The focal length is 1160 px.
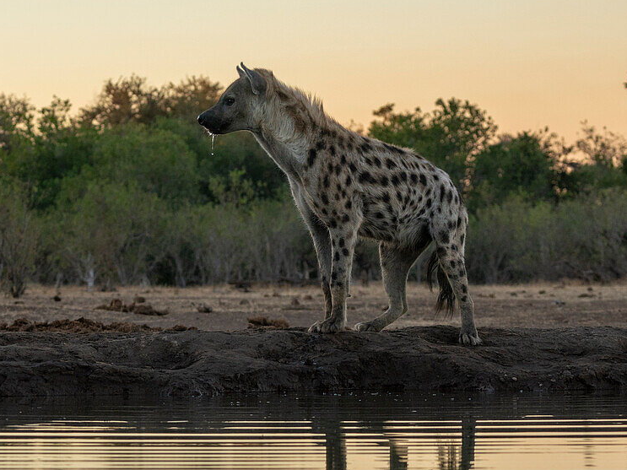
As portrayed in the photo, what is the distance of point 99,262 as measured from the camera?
111 ft

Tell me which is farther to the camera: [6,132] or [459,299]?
[6,132]

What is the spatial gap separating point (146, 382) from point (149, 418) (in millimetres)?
1566

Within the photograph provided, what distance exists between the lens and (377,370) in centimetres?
1005

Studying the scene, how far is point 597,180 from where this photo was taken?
2018 inches

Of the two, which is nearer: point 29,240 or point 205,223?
point 29,240

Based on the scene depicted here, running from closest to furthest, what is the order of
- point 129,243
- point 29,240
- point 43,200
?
point 29,240
point 129,243
point 43,200

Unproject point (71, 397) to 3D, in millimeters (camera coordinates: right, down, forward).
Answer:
(-2003, 1348, 9522)

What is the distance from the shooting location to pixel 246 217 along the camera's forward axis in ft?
127

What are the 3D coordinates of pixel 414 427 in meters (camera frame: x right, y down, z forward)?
(0.67, 1.28, 7.76)

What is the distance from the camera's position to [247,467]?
5.91 m

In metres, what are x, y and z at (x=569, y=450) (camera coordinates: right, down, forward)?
(1.47, 1.24, 6.75)

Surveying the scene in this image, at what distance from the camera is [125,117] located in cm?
6724

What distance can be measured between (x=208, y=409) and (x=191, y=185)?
126ft

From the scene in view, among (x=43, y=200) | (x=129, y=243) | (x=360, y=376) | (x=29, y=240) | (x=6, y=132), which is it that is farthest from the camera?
(x=6, y=132)

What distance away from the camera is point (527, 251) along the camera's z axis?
129 feet

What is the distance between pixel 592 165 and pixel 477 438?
51595mm

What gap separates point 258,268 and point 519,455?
2947 cm

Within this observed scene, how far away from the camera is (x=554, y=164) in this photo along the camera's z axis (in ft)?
180

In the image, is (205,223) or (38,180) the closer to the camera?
(205,223)

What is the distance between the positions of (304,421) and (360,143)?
328 cm

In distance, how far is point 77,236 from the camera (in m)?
33.5

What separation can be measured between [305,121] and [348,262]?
1.32 metres
